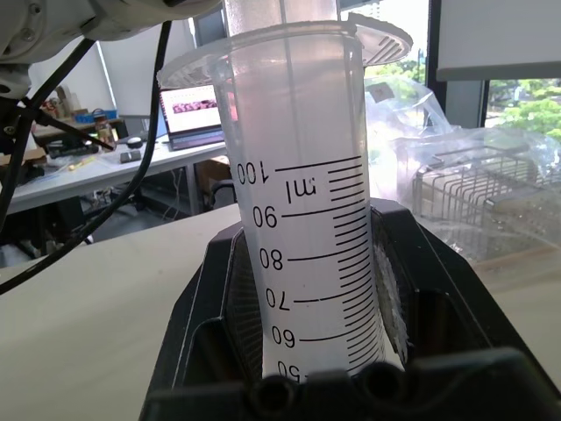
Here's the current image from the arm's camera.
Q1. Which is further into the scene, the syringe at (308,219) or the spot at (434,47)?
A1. spot at (434,47)

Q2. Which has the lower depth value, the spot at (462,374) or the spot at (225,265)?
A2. spot at (462,374)

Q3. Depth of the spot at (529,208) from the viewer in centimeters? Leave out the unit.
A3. 31.0

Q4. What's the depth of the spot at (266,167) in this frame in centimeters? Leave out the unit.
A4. 7.4

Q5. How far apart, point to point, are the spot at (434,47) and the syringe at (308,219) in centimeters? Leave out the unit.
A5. 85.3

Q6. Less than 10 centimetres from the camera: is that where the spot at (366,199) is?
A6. Yes.

